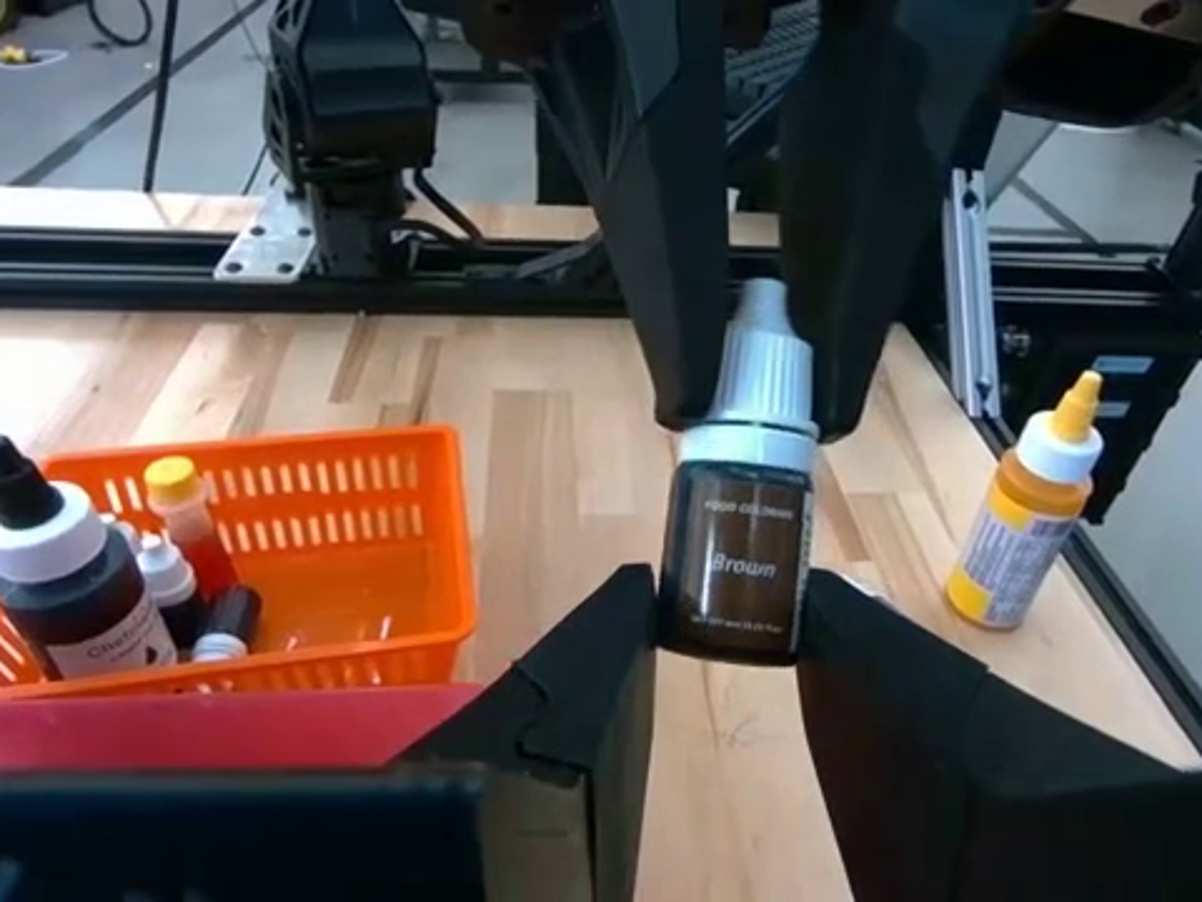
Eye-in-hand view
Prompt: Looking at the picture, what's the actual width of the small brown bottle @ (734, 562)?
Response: About 1.6 centimetres.

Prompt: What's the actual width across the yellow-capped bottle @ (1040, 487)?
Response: About 3.3 centimetres.

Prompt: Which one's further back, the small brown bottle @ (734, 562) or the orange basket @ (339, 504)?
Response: The orange basket.

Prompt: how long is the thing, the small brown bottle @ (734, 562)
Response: About 5.0 centimetres.

